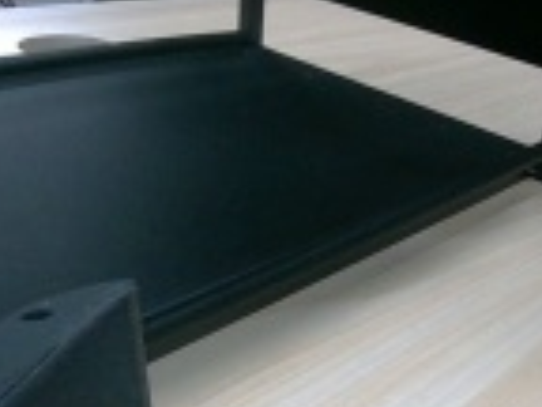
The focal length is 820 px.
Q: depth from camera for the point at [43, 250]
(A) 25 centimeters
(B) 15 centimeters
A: (A)
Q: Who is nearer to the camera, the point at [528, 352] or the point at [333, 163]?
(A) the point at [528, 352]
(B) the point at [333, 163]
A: (A)
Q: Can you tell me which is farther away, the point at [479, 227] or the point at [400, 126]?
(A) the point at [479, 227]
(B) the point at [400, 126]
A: (B)
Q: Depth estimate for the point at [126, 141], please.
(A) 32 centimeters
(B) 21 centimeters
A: (A)
